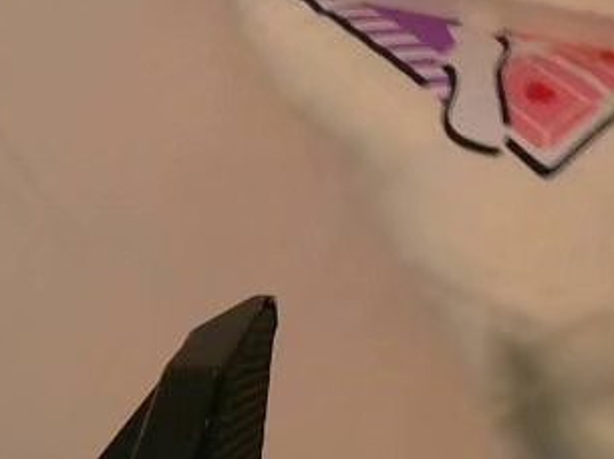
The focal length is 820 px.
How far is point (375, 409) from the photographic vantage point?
286mm

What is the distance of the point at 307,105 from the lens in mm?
281

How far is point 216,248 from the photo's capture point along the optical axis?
32.5cm

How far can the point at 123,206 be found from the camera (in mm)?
345

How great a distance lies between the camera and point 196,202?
13.19 inches

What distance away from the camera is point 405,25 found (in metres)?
0.254

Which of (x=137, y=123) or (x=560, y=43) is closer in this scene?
(x=560, y=43)

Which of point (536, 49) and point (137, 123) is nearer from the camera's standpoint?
point (536, 49)

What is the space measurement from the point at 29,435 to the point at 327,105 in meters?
0.173

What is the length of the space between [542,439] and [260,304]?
0.417 feet

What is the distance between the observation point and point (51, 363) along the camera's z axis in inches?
13.05

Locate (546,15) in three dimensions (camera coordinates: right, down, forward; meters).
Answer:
(0.070, -0.063, 0.231)

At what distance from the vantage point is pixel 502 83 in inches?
9.10

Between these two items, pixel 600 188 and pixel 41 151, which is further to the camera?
pixel 41 151

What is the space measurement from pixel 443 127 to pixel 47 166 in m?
0.197

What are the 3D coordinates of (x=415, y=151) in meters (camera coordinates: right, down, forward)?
(0.033, -0.023, 0.240)

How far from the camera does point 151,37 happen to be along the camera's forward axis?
368 mm

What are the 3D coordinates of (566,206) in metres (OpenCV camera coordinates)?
(0.070, -0.006, 0.212)

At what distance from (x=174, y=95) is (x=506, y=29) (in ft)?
0.536

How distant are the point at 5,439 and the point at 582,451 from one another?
228mm

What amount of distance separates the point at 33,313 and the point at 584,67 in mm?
236
